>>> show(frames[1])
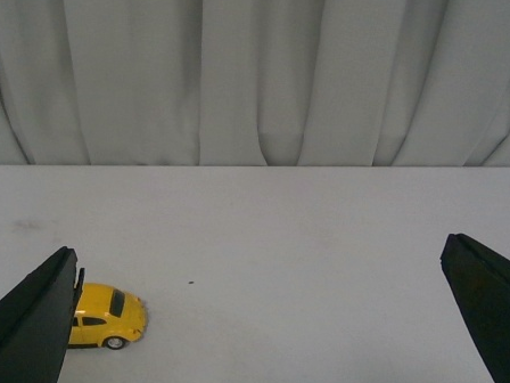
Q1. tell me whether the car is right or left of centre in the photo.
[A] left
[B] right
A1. A

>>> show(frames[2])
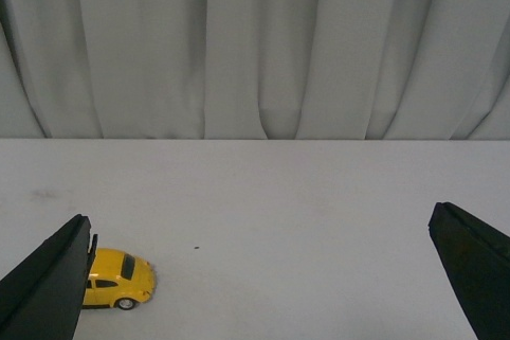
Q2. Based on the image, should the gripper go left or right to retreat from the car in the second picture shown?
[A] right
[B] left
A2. A

